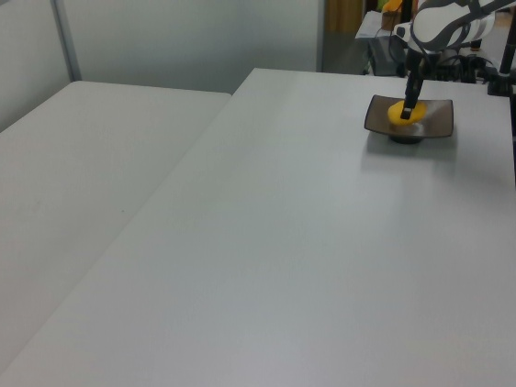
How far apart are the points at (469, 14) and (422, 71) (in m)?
0.263
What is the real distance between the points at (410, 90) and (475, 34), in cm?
19.8
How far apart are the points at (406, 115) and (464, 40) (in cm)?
26.2
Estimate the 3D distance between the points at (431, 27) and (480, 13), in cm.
10.2
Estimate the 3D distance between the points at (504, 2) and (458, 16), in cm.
9.1
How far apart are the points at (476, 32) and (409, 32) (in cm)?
17.3
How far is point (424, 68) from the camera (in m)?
1.326
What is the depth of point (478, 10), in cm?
105.6
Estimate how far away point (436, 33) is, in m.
1.136
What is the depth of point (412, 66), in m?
1.335
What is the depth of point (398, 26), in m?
1.347
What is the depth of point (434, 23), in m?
1.130
